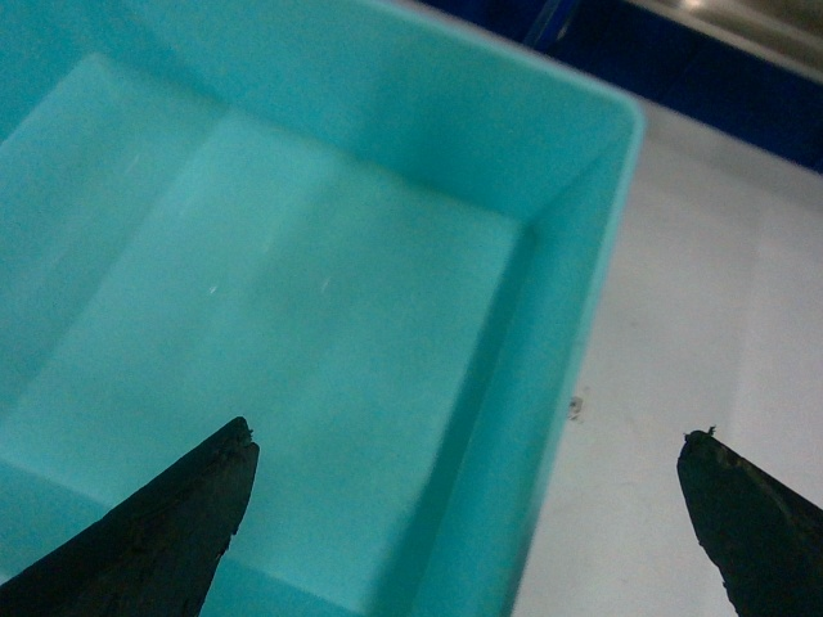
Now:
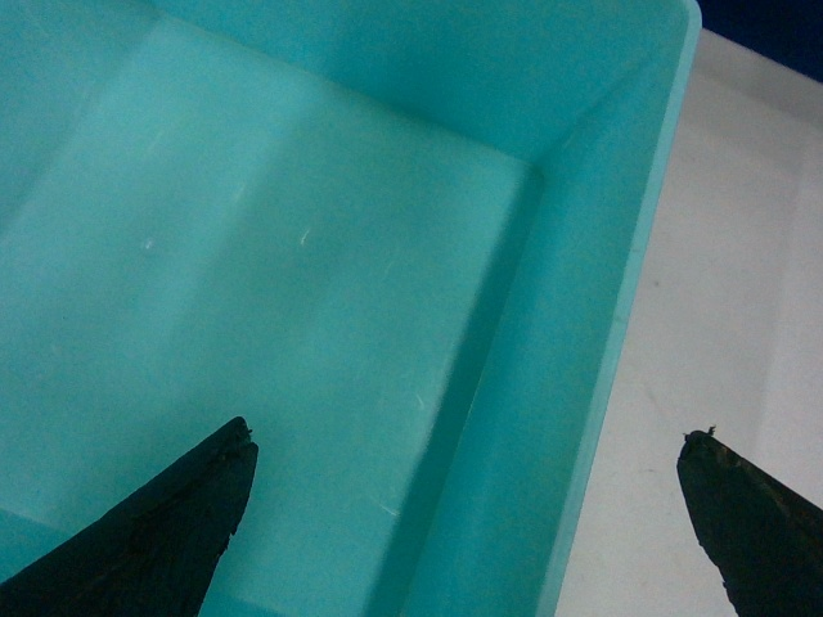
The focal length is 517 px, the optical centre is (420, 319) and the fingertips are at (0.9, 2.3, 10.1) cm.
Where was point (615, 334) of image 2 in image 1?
[577, 354]
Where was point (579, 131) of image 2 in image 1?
[562, 200]
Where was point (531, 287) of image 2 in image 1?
[525, 324]
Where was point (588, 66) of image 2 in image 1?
[566, 151]
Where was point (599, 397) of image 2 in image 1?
[563, 403]
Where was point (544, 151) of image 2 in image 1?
[537, 214]
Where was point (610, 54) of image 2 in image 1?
[582, 143]
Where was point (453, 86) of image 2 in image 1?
[459, 164]
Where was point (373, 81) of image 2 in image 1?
[391, 158]
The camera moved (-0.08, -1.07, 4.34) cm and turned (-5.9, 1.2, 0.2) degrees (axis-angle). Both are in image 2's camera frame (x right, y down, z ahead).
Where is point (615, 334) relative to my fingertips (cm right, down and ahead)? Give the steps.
Same point in image 1: (577, 354)
Lens distortion: small
Without the rotation = (577, 354) rotated by (5.9, -1.2, -0.2) degrees = (565, 300)
Disparity in x = 565 − 615 = -50 px
Pixels from centre = 565 − 420 = 145 px
Depth = (focal length × move right − pixels from centre × move ahead) / disparity = (517 × (-0.08) − 145 × 4.34) / (-50) = (-41.36 − 629.3) / (-50) = -670.66 / (-50) = 13.4 cm
Right of the camera = (x − centre x) × depth / focal length = (615 − 420) × 13.4 / 517 = 5.1 cm
Down from the camera = (y − centre y) × depth / focal length = (334 − 319) × 13.4 / 517 = 0.4 cm
Offset = (right, down, depth) − fingertips = (5.1, 0.4, 13.4) − (0.9, 2.3, 10.1) = (4.2, -1.9, 3.3) cm
Is that point where the fingertips would close? no
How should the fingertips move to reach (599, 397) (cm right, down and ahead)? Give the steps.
Same point in image 1: (563, 403)
Lens distortion: small
Without the rotation = (563, 403) rotated by (5.9, -1.2, -0.2) degrees = (550, 348)
Disparity in x = 550 − 599 = -49 px
Pixels from centre = 550 − 420 = 130 px
Depth = (focal length × move right − pixels from centre × move ahead) / disparity = (517 × (-0.08) − 130 × 4.34) / (-49) = (-41.36 − 564.2) / (-49) = -605.56 / (-49) = 12.4 cm
Right of the camera = (x − centre x) × depth / focal length = (599 − 420) × 12.4 / 517 = 4.3 cm
Down from the camera = (y − centre y) × depth / focal length = (397 − 319) × 12.4 / 517 = 1.9 cm
Offset = (right, down, depth) − fingertips = (4.3, 1.9, 12.4) − (0.9, 2.3, 10.1) = (3.4, -0.4, 2.3) cm
Is that point where the fingertips would close? no
